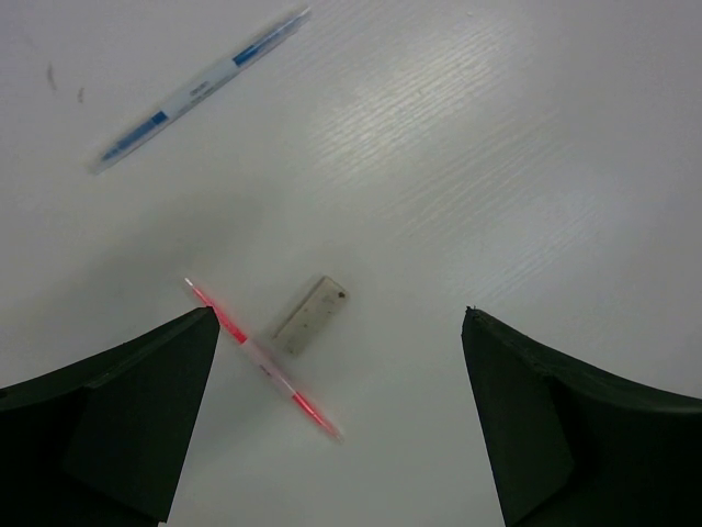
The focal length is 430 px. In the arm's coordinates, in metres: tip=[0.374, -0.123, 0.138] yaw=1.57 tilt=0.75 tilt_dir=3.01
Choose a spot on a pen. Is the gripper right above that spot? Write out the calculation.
Pen: pixel (259, 357)
Where the gripper would land: (319, 268)
Gap right in the picture ≈ -0.040 m
Gap up in the picture ≈ -0.058 m
Picture right, in the arm's axes = (cos(yaw), sin(yaw)) = (cos(1.57), sin(1.57)) = (0.001, 1.000)
Picture up, in the arm's axes = (-sin(yaw), cos(yaw)) = (-1.000, 0.001)
Move = gap right × picture right + gap up × picture up = -0.040 × (0.001, 1.000) + (-0.058) × (-1.000, 0.001) = (0.058, -0.040) m
Target = tip + move = (0.374, -0.123) + (0.058, -0.040) = (0.432, -0.163) m
Length of the move = √(0.058² + (-0.040)²) = 0.070 m
Lined up (within 0.02 m)? 0.070 ≥ 0.02, so no
